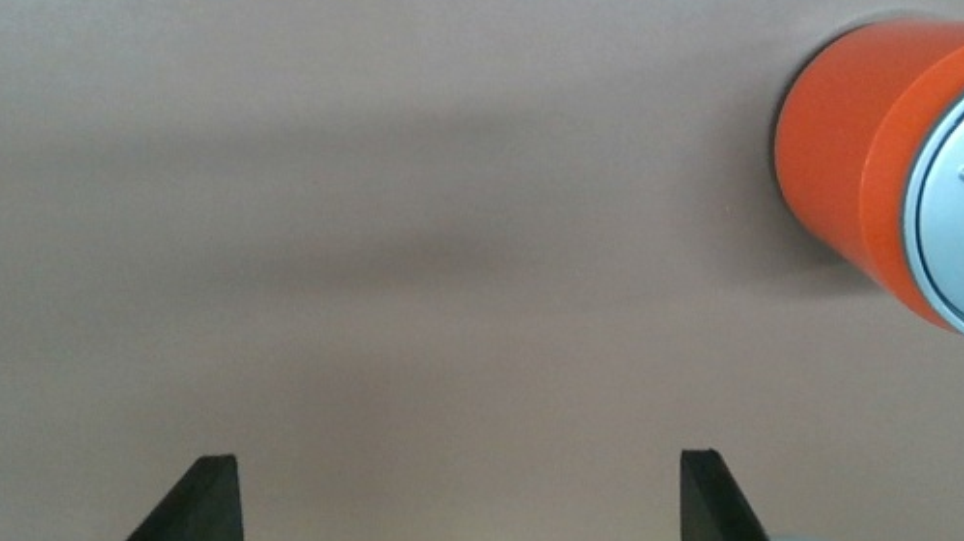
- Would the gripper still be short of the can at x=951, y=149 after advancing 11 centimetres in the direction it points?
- yes
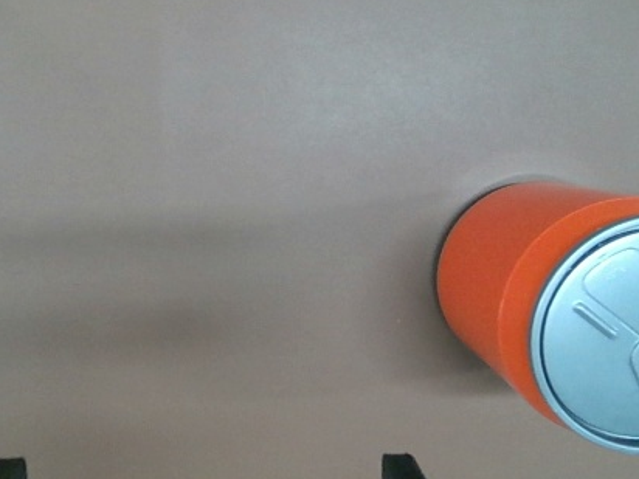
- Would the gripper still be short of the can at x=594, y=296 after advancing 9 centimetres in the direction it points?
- yes
